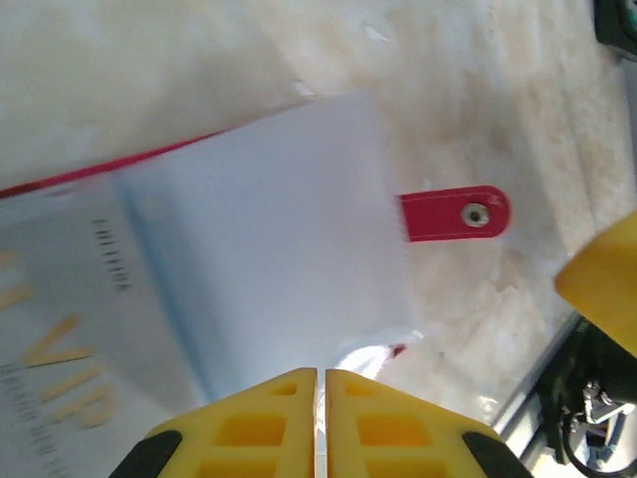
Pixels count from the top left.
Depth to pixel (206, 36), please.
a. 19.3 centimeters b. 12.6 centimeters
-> b.
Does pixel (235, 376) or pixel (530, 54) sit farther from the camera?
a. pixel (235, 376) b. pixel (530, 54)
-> b.
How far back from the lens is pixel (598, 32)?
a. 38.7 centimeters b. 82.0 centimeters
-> a.
